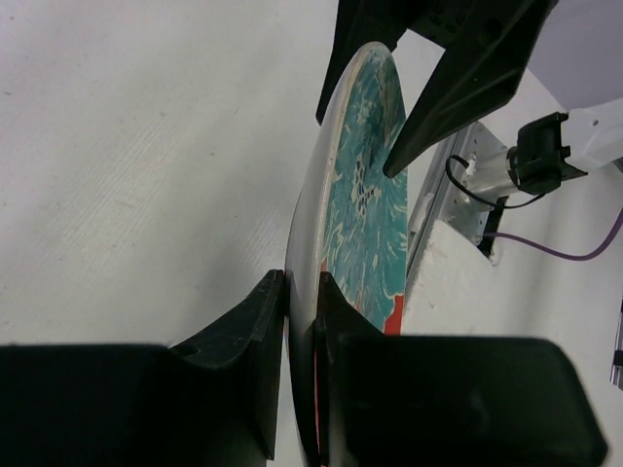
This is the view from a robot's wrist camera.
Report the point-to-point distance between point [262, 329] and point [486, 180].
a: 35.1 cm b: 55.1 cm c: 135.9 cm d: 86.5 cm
b
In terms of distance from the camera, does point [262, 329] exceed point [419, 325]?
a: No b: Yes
a
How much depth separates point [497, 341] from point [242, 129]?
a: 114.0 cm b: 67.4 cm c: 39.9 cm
c
